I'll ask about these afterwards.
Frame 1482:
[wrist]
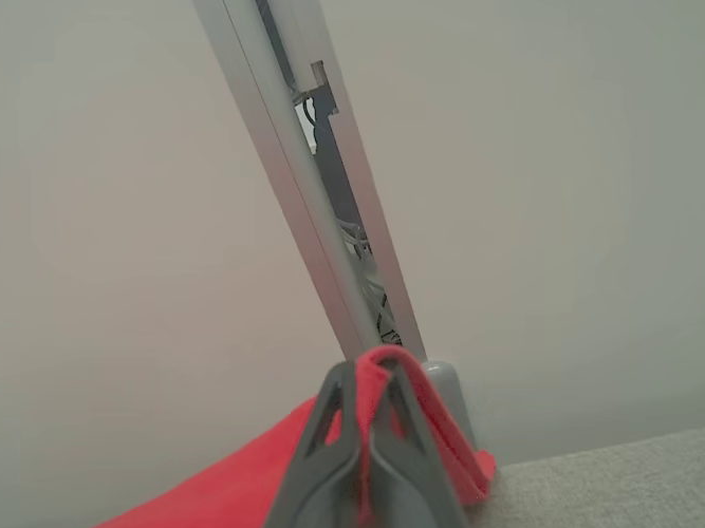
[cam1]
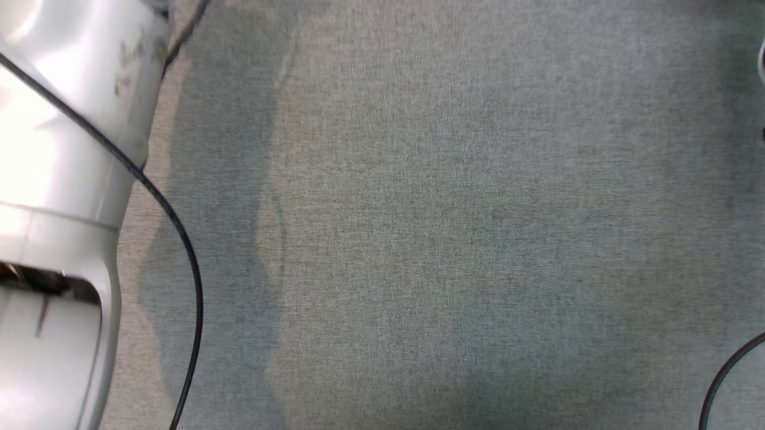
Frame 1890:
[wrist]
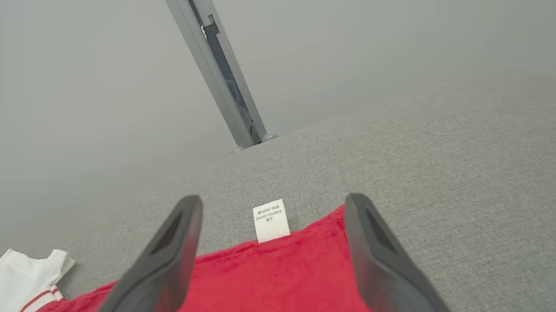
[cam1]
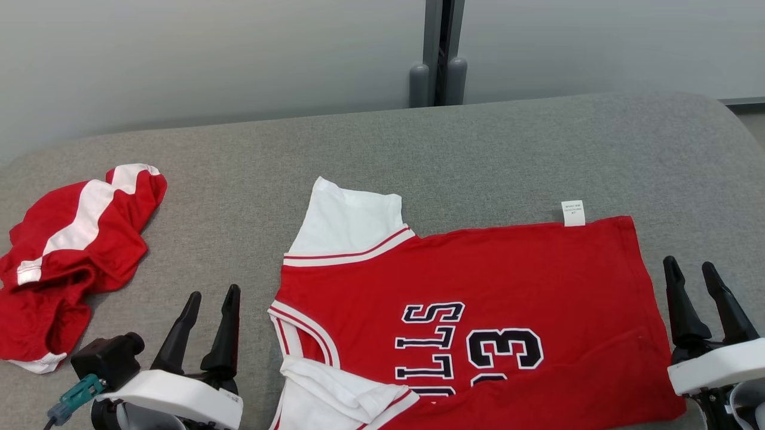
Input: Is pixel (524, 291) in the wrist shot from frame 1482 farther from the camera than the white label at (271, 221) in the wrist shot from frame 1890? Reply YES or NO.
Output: YES
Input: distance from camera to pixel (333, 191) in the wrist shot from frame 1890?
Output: About 30.4 centimeters
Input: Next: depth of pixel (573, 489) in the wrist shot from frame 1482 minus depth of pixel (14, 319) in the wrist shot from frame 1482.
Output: About -29.7 centimeters
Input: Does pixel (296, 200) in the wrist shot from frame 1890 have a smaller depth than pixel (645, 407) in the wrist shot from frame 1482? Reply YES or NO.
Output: YES
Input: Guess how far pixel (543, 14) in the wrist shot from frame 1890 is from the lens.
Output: About 65.2 centimeters
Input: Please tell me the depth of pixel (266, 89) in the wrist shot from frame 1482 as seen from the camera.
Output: About 36.9 centimeters
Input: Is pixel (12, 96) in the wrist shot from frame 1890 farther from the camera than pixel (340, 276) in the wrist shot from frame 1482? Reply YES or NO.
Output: YES
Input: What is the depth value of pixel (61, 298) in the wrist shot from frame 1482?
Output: About 44.8 centimeters
